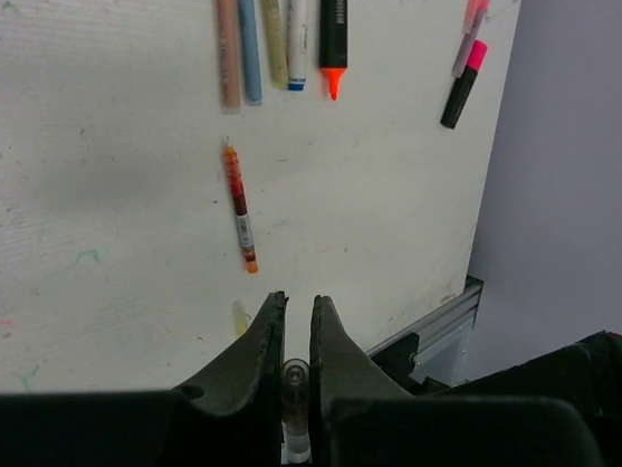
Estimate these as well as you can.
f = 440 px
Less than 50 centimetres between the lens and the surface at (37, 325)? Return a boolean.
True
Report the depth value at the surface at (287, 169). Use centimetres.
38.5
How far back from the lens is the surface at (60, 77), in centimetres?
25.1
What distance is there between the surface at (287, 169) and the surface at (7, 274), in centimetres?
21.5
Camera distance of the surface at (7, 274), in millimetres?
266
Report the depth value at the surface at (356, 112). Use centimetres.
42.0
